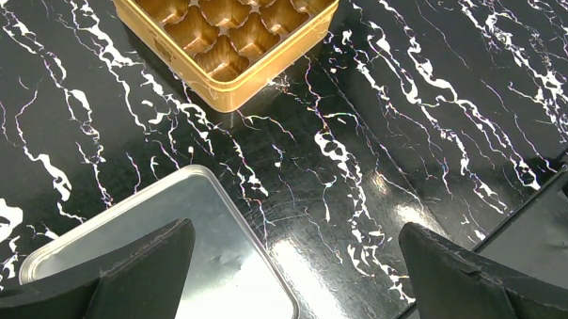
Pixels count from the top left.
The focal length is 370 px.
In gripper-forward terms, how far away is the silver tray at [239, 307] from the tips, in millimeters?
50
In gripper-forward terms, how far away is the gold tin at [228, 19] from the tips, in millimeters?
312
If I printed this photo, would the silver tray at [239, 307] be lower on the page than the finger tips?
yes
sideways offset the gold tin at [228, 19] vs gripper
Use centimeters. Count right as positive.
-8.0
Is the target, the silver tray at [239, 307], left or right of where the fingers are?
left
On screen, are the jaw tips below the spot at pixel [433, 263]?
no
